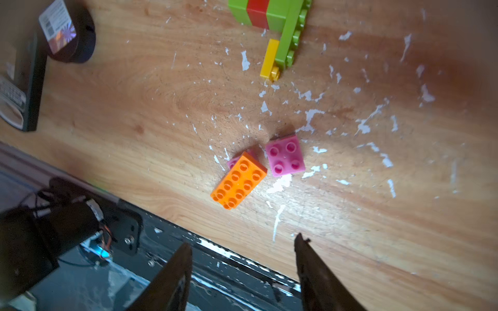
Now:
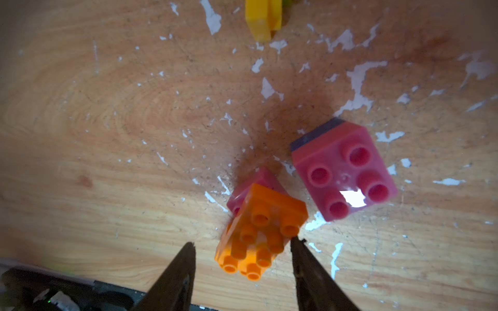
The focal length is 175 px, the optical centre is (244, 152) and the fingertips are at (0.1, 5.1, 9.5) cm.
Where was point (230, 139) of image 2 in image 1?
[238, 128]
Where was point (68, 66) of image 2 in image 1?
[154, 59]
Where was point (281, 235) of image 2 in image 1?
[251, 180]
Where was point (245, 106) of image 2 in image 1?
[250, 113]
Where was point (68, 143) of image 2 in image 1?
[136, 102]
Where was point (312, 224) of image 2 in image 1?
[271, 190]
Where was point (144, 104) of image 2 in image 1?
[194, 94]
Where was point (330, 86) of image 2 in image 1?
[296, 115]
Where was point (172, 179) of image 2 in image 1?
[197, 143]
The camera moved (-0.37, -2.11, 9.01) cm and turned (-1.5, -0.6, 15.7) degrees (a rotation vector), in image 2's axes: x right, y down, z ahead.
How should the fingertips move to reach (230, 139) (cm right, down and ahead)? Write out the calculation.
Match in image 1: (238, 128)
Lens distortion: small, but non-square pixels can throw off triangulation
Depth by eye ≈ 12.2 cm
Right of the camera = (x - centre x) * depth / focal length = (230 - 244) * 12.2 / 175 = -1.0 cm
Down from the camera = (y - centre y) * depth / focal length = (139 - 152) * 12.2 / 175 = -0.9 cm
From the fingertips = (right, down, depth) - fingertips = (-1.0, -0.9, 12.2) - (0.1, 5.1, 9.5) = (-1.1, -6.0, 2.7) cm
Between the fingers? no
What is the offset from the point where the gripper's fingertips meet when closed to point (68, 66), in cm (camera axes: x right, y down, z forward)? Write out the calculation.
Match in image 1: (154, 59)
Lens distortion: small
Without the rotation = (154, 59) rotated by (1.5, 0.6, -15.7) degrees = (133, 82)
Shift in x = 133 - 68 = 65 px
Pixels from centre = 133 - 244 = -111 px
Depth = (focal length * move right - pixels from centre * move ahead) / shift = (175 * (-0.37) - (-111) * 9.01) / 65 = (-64.75 - (-1000.11)) / 65 = 935.36 / 65 = 14.4 cm
Right of the camera ≈ -14.6 cm
Down from the camera ≈ -6.6 cm
From the fingertips = (right, down, depth) - fingertips = (-14.6, -6.6, 14.4) - (0.1, 5.1, 9.5) = (-14.7, -11.7, 4.9) cm
Between the fingers? no
